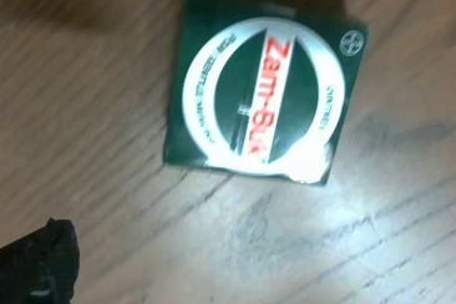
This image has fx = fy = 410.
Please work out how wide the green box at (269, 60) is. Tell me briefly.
About 60 mm, judging by the image.
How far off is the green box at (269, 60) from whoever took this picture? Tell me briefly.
I'd estimate 136 mm.
